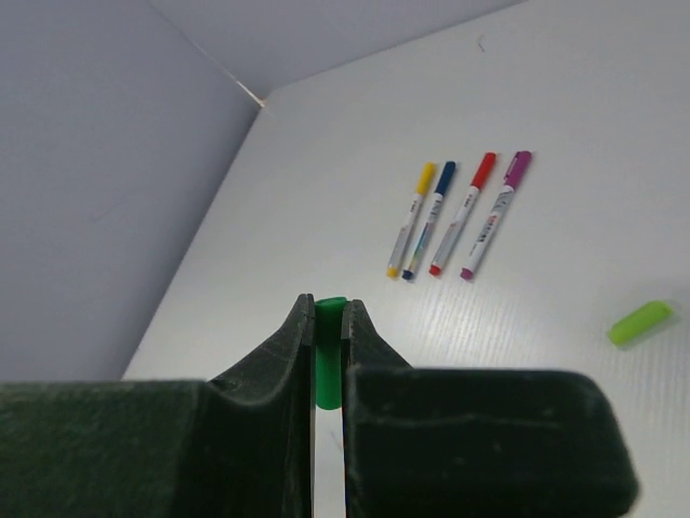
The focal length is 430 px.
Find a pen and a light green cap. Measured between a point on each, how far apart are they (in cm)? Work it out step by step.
Pen: pixel (521, 161), depth ≈ 41.0 cm
Light green cap: pixel (654, 312), depth ≈ 28.4 cm
Difference in the image plane ≈ 13.6 cm
Depth difference = 41.0 − 28.4 = 12.6 cm
Distance = √(difference in the image plane² + depth difference²) = √(13.6² + 12.6²) = 18.5 cm
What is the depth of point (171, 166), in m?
0.794
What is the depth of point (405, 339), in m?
0.401
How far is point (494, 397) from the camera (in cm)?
3.8
